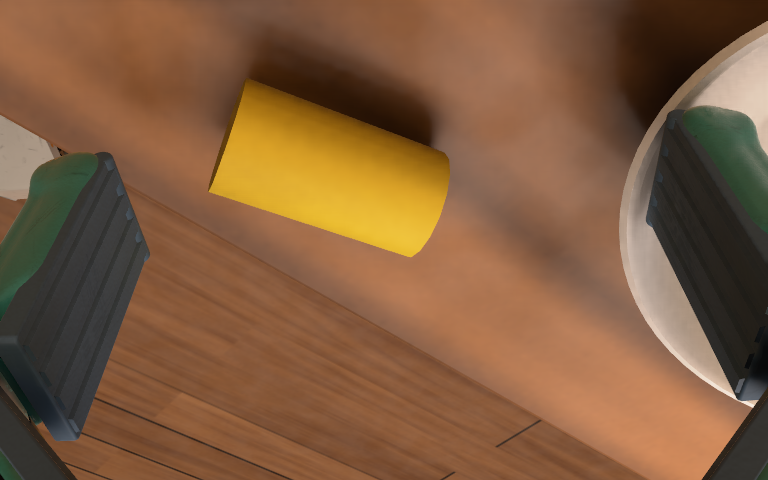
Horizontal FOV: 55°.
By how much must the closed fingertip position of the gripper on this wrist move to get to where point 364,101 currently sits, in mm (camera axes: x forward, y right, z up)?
(20, -5, 19)

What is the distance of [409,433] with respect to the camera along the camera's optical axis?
1.571 metres

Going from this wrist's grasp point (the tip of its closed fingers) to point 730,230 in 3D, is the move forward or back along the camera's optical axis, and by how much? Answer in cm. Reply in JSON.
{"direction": "back", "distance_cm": 3.1}

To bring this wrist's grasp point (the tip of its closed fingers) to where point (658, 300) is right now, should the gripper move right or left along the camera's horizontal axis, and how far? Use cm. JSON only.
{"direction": "right", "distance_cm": 5.4}

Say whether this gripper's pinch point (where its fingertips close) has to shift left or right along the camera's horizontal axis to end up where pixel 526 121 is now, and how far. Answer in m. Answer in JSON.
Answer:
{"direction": "right", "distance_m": 0.030}

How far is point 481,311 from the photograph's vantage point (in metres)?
0.199

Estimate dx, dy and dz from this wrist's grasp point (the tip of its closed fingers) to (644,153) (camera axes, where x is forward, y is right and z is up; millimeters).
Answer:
(-4, 46, 5)

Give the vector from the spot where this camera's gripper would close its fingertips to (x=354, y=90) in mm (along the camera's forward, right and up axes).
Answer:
(18, -7, 21)

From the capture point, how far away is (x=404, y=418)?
1535mm

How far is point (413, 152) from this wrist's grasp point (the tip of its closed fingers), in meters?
0.016

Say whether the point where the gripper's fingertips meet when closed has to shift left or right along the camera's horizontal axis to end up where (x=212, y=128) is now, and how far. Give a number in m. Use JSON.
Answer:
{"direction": "left", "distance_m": 0.038}

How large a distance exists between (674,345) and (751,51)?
0.058 meters

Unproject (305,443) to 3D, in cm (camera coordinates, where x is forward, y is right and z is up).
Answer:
(159.0, -17.0, -44.1)

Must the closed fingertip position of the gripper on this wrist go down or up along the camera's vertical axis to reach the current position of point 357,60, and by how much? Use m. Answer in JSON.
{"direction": "up", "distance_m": 0.026}

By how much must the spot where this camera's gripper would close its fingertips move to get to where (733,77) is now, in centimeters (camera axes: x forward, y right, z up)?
(0.7, 6.7, 2.1)

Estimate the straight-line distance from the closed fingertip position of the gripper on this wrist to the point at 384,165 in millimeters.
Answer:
9

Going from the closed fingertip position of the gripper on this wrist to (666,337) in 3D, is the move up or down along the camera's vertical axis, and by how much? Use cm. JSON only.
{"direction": "down", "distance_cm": 3.0}

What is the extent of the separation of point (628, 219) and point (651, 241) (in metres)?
0.013

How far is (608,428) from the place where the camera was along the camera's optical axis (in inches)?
9.31
